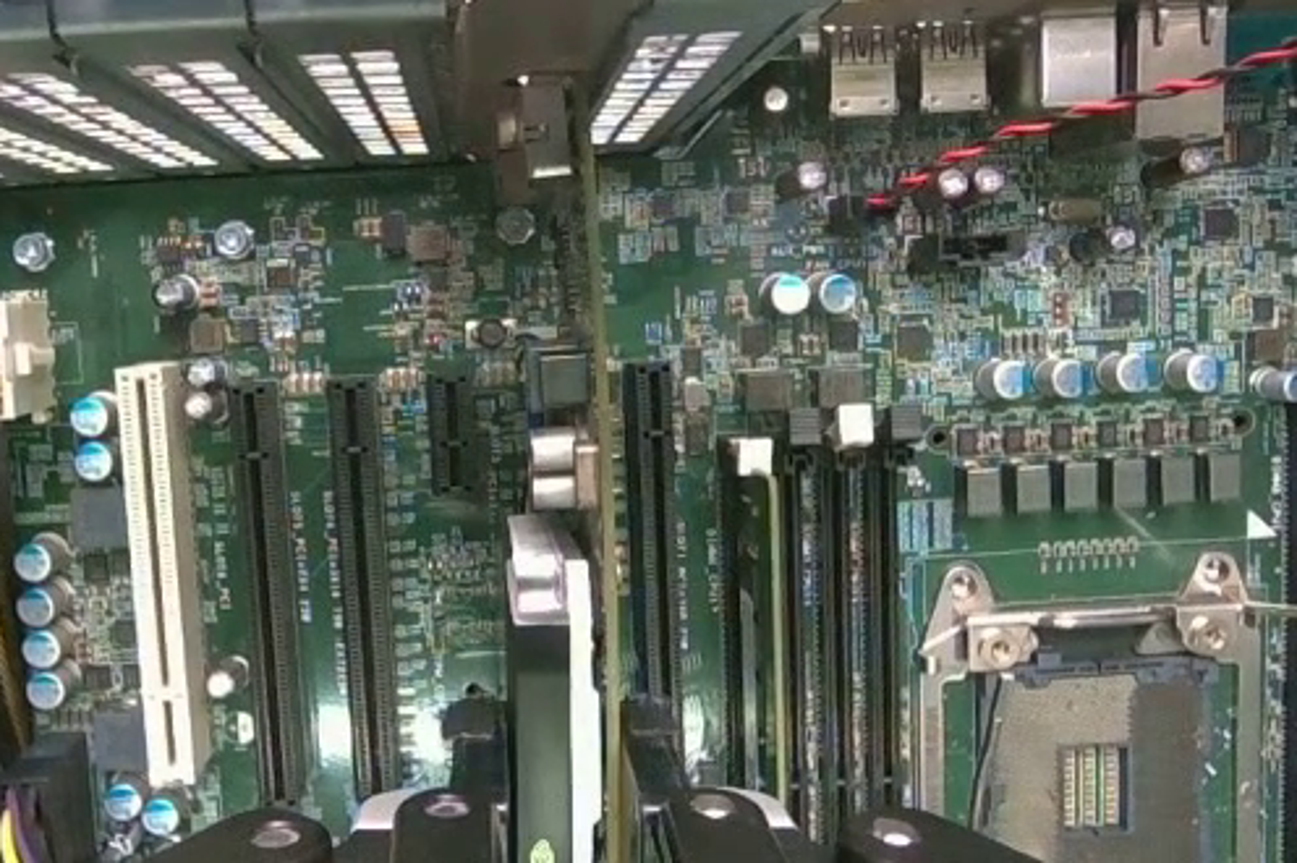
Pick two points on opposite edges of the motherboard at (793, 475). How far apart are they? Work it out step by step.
Physical size: about 26.8 cm
Endpoints: (53, 417), (1294, 515)
Size in pixels = sqrt((1294 - 53)^2 + (515 - 417)^2) = 1245 px
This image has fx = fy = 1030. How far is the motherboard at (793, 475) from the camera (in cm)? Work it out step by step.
Distance from the camera = focal length * physical size / size in pixels = 1030 * 26.8 / 1245 = 22.2 cm
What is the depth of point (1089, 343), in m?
0.219
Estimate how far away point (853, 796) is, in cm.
22.3
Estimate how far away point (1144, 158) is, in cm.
21.6
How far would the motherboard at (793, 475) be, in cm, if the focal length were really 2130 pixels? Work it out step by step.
Distance from the camera = focal length * physical size / size in pixels = 2130 * 26.8 / 1245 = 45.9 cm
